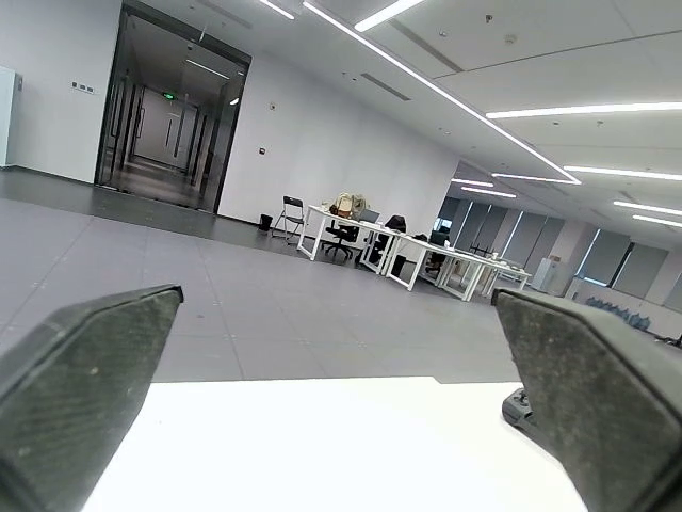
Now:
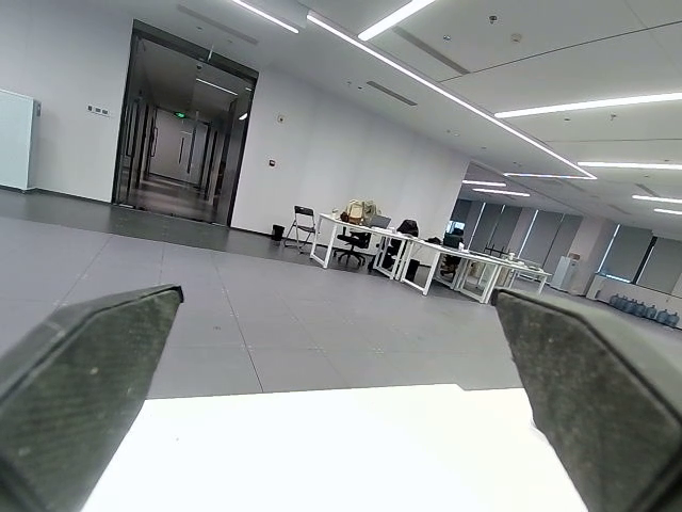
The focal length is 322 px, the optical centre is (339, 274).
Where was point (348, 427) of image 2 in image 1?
[329, 415]
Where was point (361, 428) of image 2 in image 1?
[341, 417]
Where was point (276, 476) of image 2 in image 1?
[257, 460]
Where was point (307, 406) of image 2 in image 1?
[289, 395]
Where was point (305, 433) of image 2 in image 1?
[286, 421]
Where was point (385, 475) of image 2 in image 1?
[362, 461]
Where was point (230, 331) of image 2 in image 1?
[214, 319]
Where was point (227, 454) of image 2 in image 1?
[209, 439]
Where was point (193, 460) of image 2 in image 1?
[175, 444]
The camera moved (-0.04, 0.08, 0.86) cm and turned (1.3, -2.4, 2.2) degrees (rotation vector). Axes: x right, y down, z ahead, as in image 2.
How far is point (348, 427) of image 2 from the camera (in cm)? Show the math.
In image 1: (329, 415)
Lens distortion: small
Corrected for the turn = (329, 415) rotated by (-1.3, 2.4, -2.2) degrees = (348, 424)
Parallax in y = 424 - 427 = -3 px, too small to triangulate
Estimated depth ~ 41.7 cm
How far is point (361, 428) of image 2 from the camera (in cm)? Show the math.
In image 1: (341, 417)
Lens distortion: small
Corrected for the turn = (341, 417) rotated by (-1.3, 2.4, -2.2) degrees = (360, 426)
Parallax in y = 426 - 428 = -2 px, too small to triangulate
Estimated depth ~ 42.1 cm
